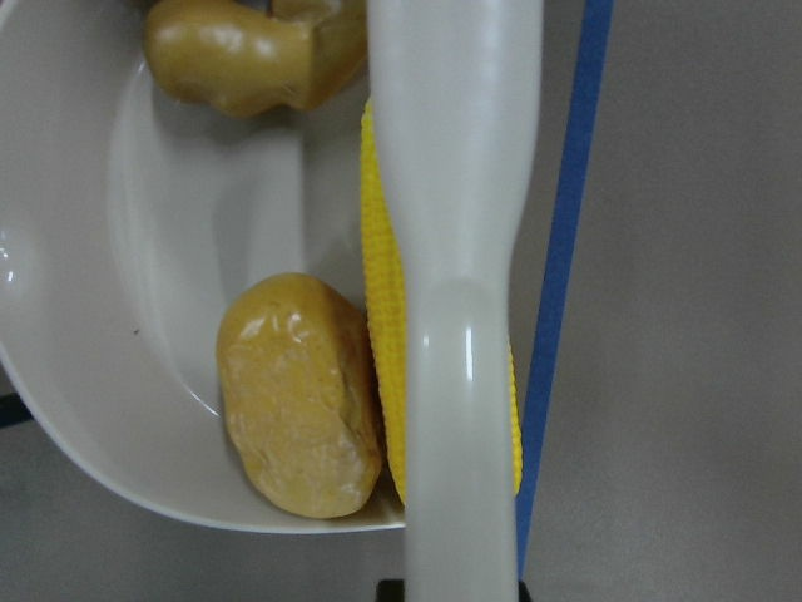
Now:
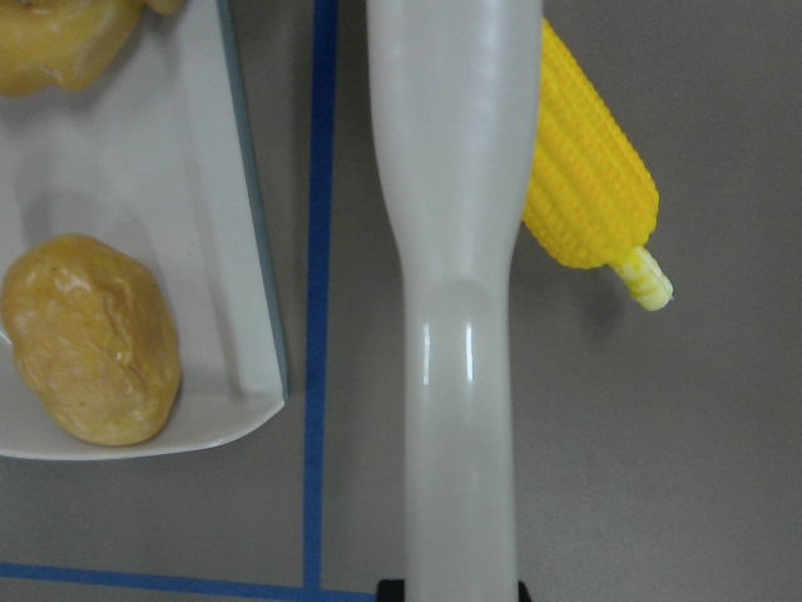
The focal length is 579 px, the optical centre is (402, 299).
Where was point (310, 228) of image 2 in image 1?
[545, 276]
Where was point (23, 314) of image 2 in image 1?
[245, 364]
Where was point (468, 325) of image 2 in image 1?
moved
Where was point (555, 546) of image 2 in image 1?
out of view
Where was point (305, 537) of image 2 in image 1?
out of view
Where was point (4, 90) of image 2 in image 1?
[233, 109]
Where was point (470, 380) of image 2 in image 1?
moved
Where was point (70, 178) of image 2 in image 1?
[278, 209]
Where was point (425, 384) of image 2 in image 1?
moved
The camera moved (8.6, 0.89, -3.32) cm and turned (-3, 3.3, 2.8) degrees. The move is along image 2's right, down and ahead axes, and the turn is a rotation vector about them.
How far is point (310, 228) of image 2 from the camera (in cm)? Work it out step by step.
Match in image 1: (545, 276)
Lens distortion: small
With the camera's turn undone = (545, 276) rotated by (3, -3.3, -2.8) degrees = (509, 240)
Disparity in x = 509 − 310 = 199 px
Pixels from centre = 509 − 402 = 107 px
Depth = (focal length × move right − pixels from centre × move ahead) ÷ disparity = (579 × 8.6 − 107 × (-3.32)) ÷ 199 = (4979.4 − (-355.24)) ÷ 199 = 5334.64 ÷ 199 = 26.8 cm
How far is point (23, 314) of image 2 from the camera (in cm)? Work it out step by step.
Match in image 1: (245, 364)
Lens distortion: small
With the camera's turn undone = (245, 364) rotated by (3, -3.3, -2.8) degrees = (212, 343)
Disparity in x = 212 − 23 = 189 px
Pixels from centre = 212 − 402 = -190 px
Depth = (focal length × move right − pixels from centre × move ahead) ÷ disparity = (579 × 8.6 − (-190) × (-3.32)) ÷ 189 = (4979.4 − 630.8) ÷ 189 = 4348.6 ÷ 189 = 23.0 cm
